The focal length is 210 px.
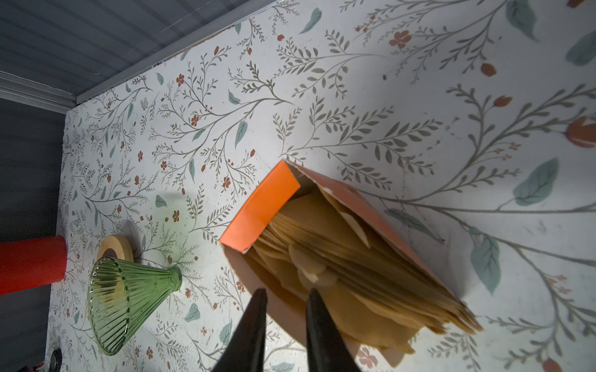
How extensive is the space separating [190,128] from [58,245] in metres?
0.496

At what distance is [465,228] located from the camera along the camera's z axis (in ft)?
0.477

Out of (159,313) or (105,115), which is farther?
(105,115)

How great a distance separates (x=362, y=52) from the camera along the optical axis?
189 mm

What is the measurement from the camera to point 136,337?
0.336m

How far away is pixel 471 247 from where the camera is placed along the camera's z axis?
0.143 meters

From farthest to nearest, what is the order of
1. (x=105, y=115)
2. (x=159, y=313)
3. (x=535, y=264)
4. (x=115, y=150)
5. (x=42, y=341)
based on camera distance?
(x=42, y=341) → (x=105, y=115) → (x=115, y=150) → (x=159, y=313) → (x=535, y=264)

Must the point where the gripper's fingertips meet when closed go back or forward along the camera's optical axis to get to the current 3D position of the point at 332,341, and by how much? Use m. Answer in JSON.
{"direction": "back", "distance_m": 0.030}

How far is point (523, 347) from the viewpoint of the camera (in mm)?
129

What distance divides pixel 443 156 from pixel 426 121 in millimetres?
28

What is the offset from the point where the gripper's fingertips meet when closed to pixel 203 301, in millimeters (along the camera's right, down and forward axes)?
(-107, 93, 172)

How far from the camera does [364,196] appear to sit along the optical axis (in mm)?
179

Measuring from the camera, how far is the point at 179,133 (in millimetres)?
315

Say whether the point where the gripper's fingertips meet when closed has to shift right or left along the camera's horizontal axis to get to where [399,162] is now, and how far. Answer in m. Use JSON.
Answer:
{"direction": "right", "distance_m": 0.091}

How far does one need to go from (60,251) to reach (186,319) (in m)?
0.451

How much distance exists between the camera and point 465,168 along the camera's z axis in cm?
14.8

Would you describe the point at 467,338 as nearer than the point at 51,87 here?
Yes

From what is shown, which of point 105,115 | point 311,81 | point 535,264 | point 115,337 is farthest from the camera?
point 105,115

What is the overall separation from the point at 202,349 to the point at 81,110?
59.5 cm

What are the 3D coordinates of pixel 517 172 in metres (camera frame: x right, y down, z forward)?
(0.149, -0.006, 0.135)

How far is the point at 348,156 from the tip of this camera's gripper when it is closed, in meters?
0.131

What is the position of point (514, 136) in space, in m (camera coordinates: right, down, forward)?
(0.149, -0.027, 0.137)

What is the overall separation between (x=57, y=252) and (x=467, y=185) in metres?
0.761

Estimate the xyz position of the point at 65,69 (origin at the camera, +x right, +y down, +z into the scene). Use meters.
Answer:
(-0.500, -0.237, 0.467)

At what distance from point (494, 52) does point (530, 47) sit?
0.017 metres

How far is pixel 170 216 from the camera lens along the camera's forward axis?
1.024 feet

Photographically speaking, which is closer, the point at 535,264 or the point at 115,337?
the point at 535,264
